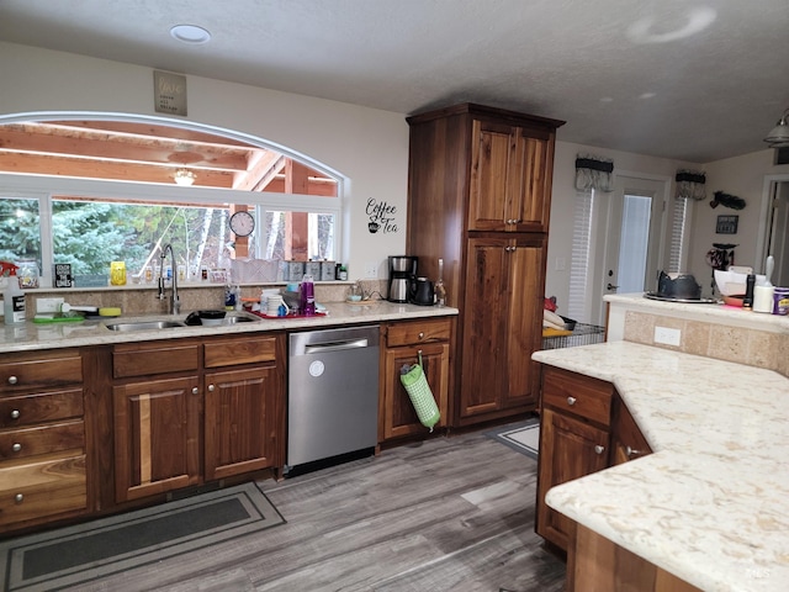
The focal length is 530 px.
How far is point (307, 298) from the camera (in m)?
3.169
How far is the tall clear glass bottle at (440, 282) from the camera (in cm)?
373.8
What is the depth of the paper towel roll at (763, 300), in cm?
216.2
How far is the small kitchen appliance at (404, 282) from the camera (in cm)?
385.9
